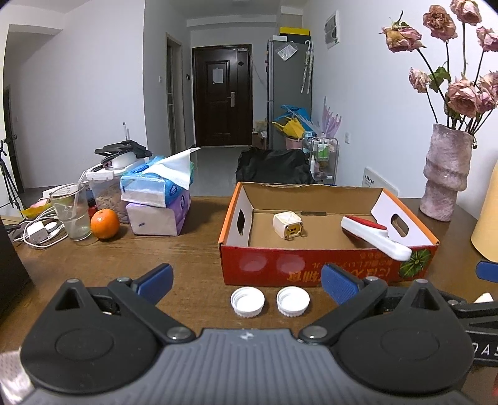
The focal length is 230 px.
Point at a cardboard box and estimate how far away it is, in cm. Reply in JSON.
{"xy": [275, 264], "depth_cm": 28.5}
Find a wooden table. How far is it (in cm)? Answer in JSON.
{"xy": [186, 258], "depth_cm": 36.7}
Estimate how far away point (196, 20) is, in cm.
325.3
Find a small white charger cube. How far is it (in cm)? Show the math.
Location: (287, 224)
Edge pixels: (274, 229), (301, 220)
Size in pixels = sqrt((301 - 274)^2 + (229 - 220)^2) = 28 px
Actual size: about 5.3 cm
Distance from the camera = focal length * actual size / size in pixels = 230 * 5.3 / 28 = 43.5 cm
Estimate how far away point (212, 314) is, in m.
0.267
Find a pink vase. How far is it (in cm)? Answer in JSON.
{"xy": [447, 174], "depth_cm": 39.9}
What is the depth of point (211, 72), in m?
3.954
